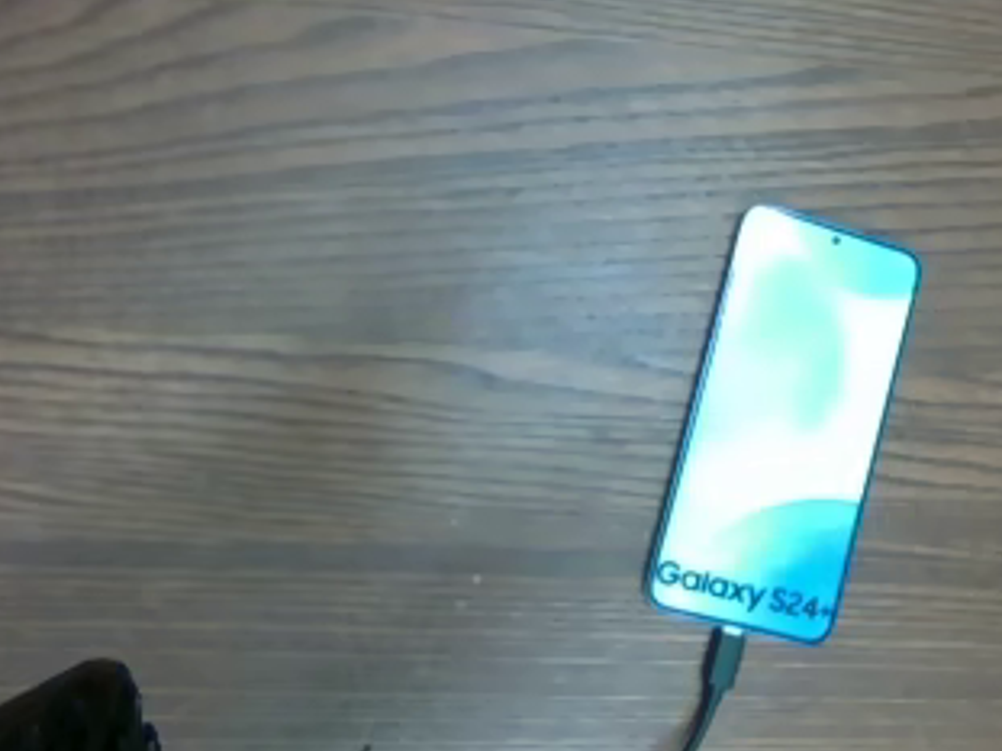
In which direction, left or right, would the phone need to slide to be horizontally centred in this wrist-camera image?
left
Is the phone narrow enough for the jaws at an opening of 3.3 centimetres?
no
